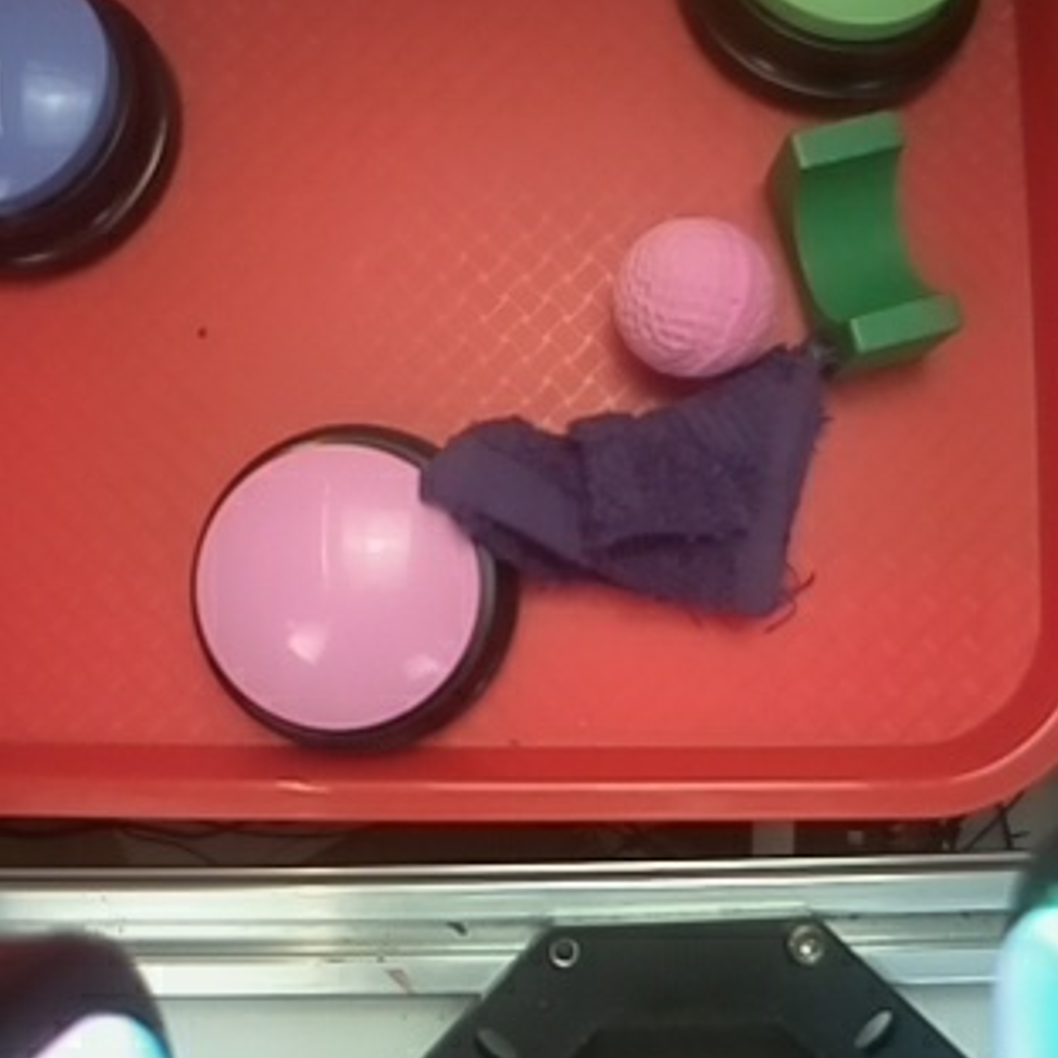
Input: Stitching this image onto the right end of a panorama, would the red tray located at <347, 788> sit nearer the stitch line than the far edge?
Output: yes
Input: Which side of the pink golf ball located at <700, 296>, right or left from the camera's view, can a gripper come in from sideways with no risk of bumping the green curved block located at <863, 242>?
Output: left
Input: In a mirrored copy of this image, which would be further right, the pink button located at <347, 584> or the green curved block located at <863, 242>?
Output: the pink button
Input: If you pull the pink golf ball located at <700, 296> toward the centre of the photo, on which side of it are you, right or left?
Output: left
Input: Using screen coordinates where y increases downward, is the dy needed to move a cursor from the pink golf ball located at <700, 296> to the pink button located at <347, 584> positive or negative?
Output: positive
